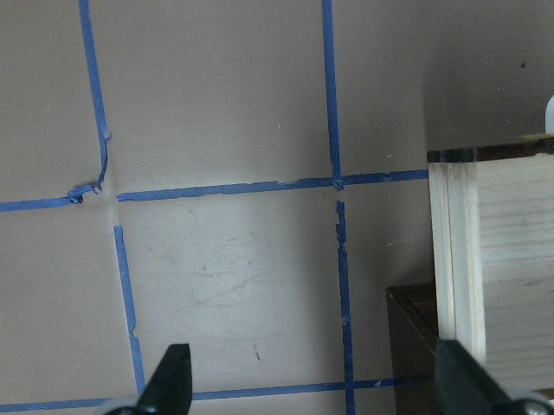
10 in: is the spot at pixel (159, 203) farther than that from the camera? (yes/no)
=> Yes.
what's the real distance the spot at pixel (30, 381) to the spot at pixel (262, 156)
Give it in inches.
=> 15.0 in.
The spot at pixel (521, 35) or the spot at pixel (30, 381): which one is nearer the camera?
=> The spot at pixel (521, 35).
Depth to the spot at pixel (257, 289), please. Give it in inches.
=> 17.7 in.
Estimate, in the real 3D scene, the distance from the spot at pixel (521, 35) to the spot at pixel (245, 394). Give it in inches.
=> 19.4 in.
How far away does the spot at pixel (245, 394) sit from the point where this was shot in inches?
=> 18.5 in.
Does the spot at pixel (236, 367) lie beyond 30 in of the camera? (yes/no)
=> No.
